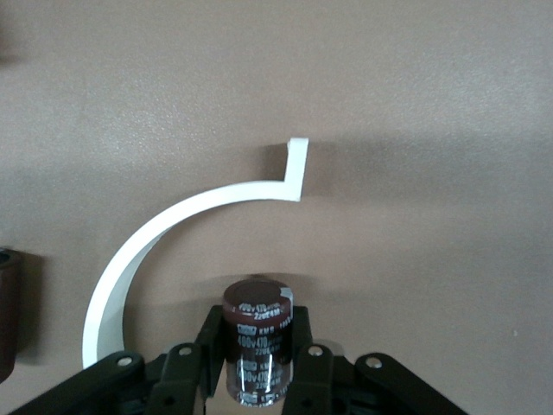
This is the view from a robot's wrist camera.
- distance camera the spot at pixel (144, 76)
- approx. 14.9 cm
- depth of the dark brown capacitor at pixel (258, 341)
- approx. 13.2 cm
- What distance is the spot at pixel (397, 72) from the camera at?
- approx. 14.9 cm
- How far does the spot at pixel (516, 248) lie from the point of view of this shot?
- approx. 16.3 cm
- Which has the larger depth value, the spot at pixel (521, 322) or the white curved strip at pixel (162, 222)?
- the spot at pixel (521, 322)
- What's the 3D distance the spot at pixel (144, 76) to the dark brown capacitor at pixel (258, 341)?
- approx. 12.5 cm
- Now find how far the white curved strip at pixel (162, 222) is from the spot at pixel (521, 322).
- approx. 18.2 cm
